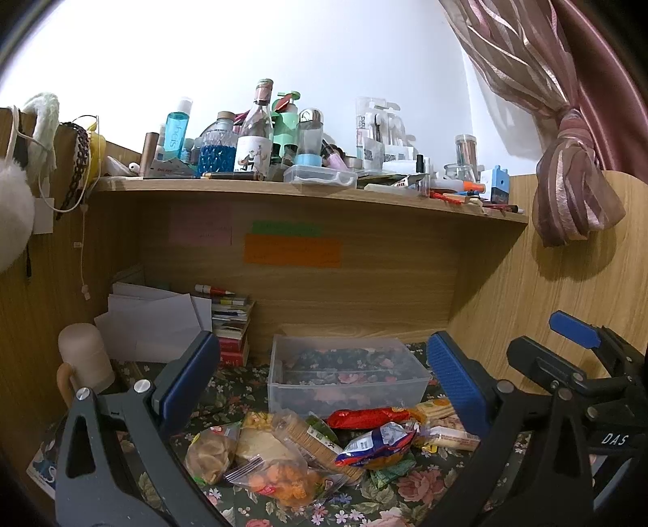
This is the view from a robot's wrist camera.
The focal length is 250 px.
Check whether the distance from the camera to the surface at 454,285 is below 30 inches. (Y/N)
Y
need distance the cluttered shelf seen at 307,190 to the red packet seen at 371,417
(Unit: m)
0.288 metres
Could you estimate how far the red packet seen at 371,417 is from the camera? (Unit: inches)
10.3 inches
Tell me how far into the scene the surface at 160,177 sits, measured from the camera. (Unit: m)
0.276 metres
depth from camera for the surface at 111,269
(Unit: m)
0.339 metres
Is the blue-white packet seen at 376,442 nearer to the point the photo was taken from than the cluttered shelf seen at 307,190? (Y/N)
Y
